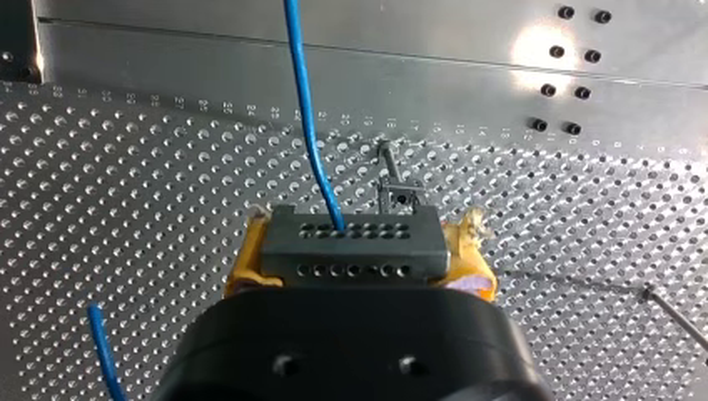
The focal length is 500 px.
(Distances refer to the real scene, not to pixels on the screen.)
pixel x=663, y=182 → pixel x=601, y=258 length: 8.7 centimeters.
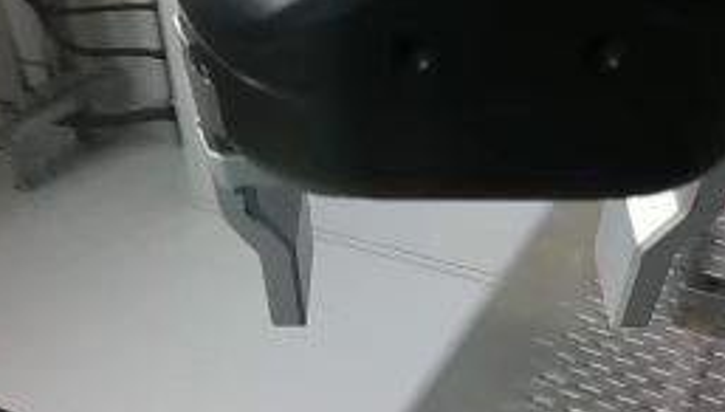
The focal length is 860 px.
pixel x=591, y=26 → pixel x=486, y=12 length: 1.0 centimeters.
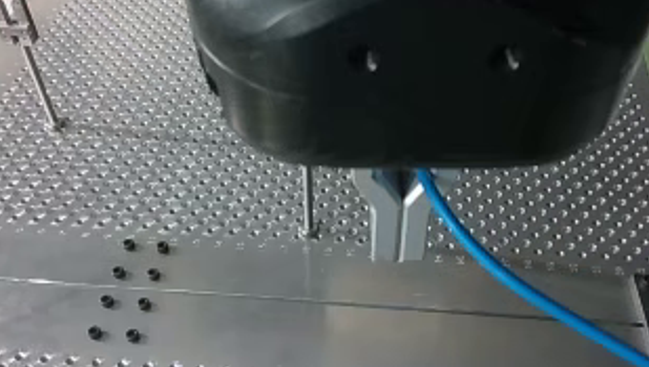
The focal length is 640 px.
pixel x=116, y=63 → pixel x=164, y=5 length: 13.3 centimeters.
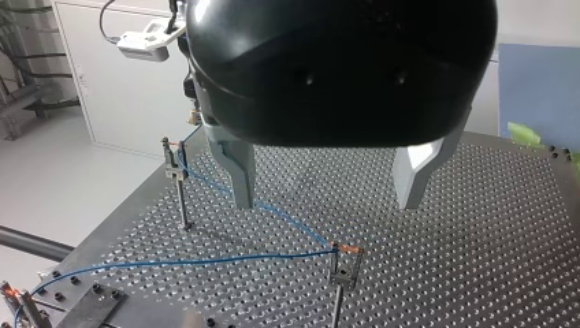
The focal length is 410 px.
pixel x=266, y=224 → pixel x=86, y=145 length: 174.8 centimeters.
